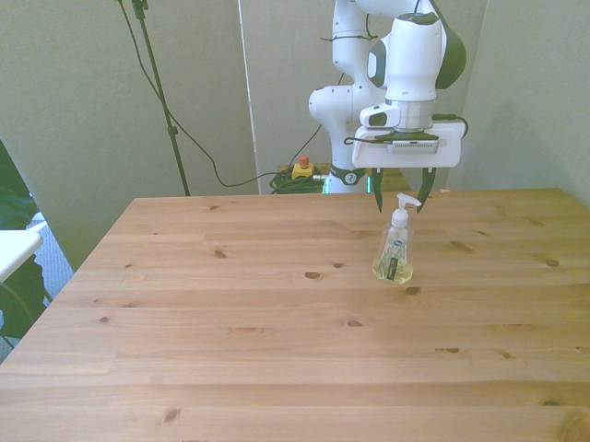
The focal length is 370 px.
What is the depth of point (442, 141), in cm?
66.1
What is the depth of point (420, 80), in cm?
59.5
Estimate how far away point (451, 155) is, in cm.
66.9
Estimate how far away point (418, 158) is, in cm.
67.7
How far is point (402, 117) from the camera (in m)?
0.624
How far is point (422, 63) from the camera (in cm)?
58.1
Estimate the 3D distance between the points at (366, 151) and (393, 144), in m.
0.050
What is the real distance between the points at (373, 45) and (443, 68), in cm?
13.5
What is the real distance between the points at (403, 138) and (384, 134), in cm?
3.8
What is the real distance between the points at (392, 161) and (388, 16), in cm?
35.1
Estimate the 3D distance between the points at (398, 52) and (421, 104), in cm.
9.1
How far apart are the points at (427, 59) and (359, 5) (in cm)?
30.9
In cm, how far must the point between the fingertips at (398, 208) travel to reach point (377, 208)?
4.6
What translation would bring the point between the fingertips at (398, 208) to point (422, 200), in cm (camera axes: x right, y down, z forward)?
4.0, -1.6, -2.4
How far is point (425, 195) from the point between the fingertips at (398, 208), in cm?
5.8
